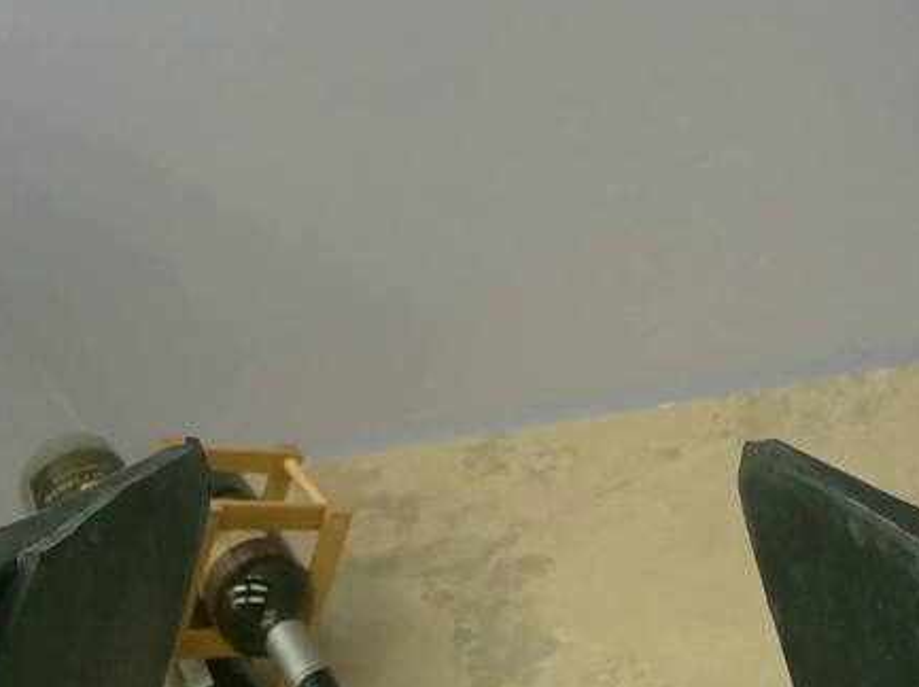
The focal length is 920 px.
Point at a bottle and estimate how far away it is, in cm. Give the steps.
Position in the image: (255, 577)
Edge pixels: (223, 637), (309, 614)
Size in pixels = √((309 − 223)² + (637 − 614)²) = 89 px
Physical size ≈ 6.4 cm
Depth = focal length × physical size ÷ size in pixels = 920 × 6.4 ÷ 89 = 66.2 cm
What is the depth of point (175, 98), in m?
0.880
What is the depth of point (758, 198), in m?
0.802
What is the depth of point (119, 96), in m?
0.892
